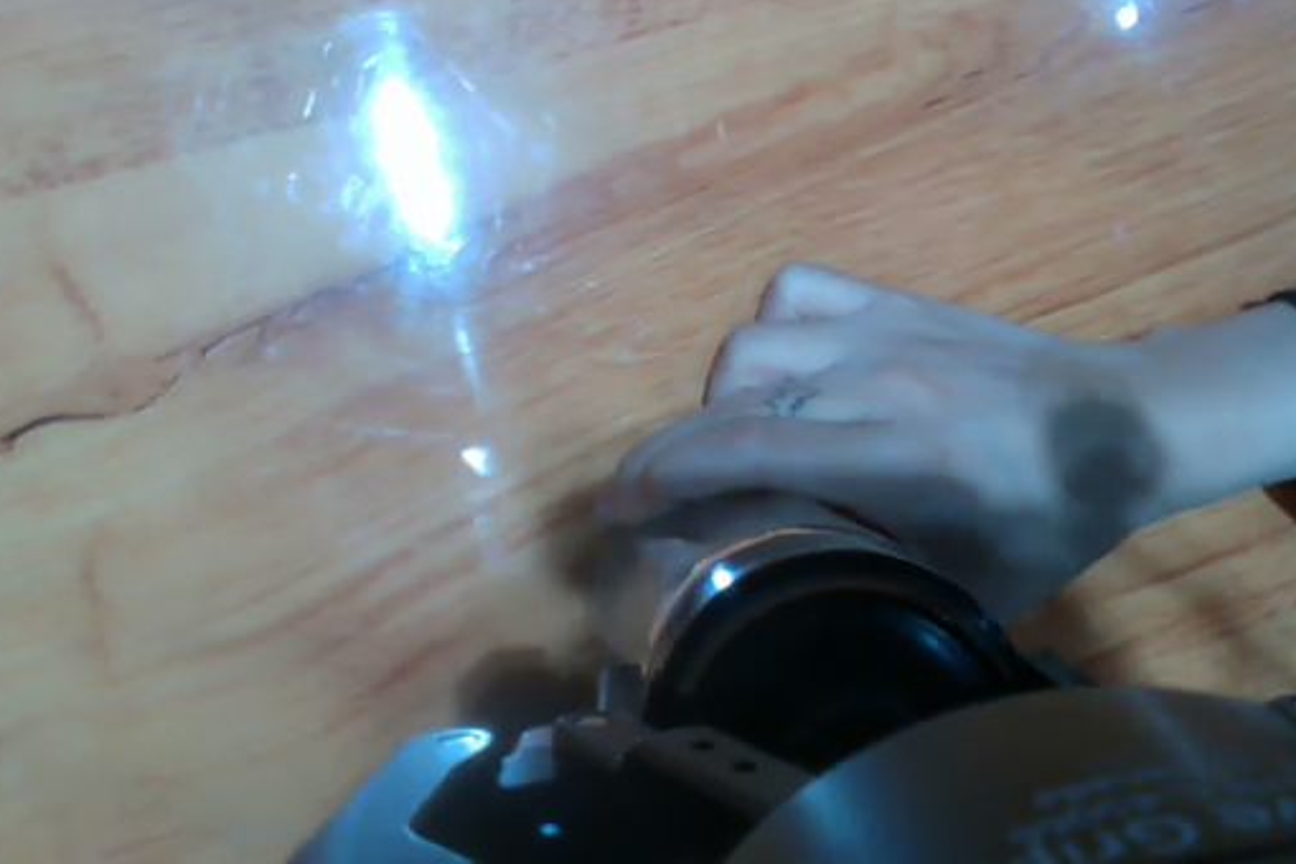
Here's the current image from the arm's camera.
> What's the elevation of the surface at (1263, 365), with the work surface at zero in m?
0.04 meters.
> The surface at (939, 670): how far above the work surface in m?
0.12 meters.
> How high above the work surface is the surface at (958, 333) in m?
0.02 meters.
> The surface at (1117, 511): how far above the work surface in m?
0.04 meters.
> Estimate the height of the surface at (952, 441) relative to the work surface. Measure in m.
0.04 meters.
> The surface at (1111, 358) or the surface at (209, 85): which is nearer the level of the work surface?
The surface at (209, 85).
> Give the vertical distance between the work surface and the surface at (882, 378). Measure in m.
0.04 meters.
